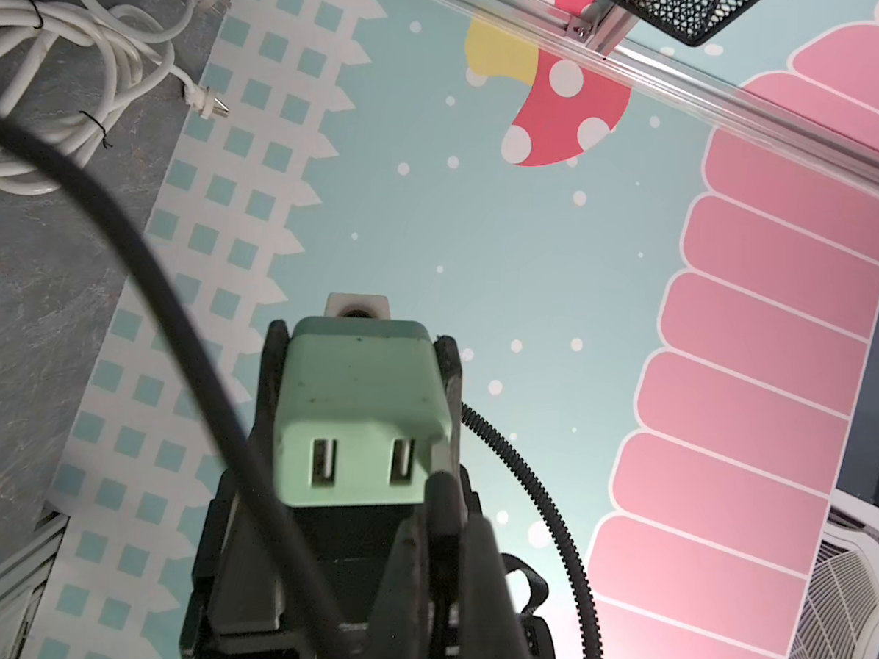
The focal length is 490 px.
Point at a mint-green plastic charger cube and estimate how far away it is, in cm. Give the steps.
Position in the image: (363, 388)
Edges: (363, 319), (363, 504)
Span in pixels = 504 - 319 = 185 px
Physical span: about 4.8 cm
Distance = focal length * physical span / span in pixels = 490 * 4.8 / 185 = 12.7 cm
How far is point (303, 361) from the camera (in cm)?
13.0
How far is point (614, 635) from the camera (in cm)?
62.3
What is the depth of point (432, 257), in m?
0.631
